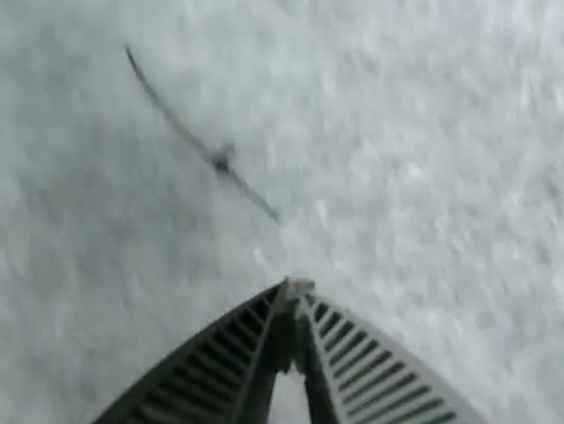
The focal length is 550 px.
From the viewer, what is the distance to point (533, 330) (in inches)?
8.29

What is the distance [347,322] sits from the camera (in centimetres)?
11.2

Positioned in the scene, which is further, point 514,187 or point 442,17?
point 442,17

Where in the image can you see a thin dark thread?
[221,163]

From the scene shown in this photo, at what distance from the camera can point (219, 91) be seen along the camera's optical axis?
248mm

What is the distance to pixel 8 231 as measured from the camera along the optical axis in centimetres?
23.4

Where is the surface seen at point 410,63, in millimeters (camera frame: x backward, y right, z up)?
(-247, 58, 67)

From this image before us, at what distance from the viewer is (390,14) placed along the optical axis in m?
0.254

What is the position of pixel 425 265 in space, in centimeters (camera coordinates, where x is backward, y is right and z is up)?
(-22.0, 5.8, -2.2)

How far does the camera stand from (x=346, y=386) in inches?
3.72

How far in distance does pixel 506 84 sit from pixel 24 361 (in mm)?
229

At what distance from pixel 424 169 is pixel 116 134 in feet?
0.434

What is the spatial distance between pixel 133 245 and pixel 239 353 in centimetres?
13.4

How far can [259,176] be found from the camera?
23.5 cm

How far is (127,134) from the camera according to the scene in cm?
24.3

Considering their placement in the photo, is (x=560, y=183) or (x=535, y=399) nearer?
(x=535, y=399)

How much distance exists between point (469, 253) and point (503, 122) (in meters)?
0.061
